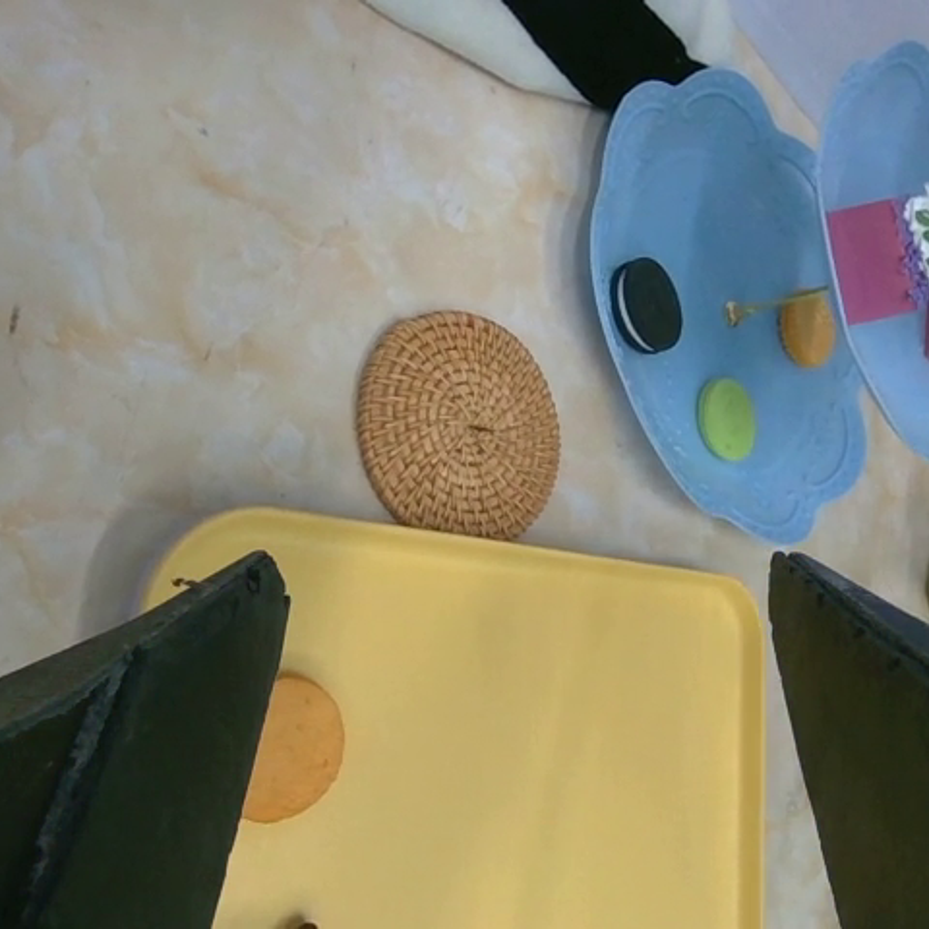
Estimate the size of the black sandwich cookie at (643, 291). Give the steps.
Real size ≈ 4.7 cm
Endpoints: (639, 258), (653, 353)
Size in the image = √((653 − 639)² + (353 − 258)²) = 96 px
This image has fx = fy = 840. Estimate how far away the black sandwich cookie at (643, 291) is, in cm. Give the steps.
Distance from the camera = focal length × real size ÷ size in the image = 840 × 4.7 ÷ 96 = 41.1 cm
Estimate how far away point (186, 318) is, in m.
0.270
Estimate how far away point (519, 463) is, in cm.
35.2
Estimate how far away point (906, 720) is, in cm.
9.5
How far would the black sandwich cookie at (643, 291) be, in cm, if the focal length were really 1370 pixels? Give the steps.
Distance from the camera = focal length × real size ÷ size in the image = 1370 × 4.7 ÷ 96 = 67.1 cm
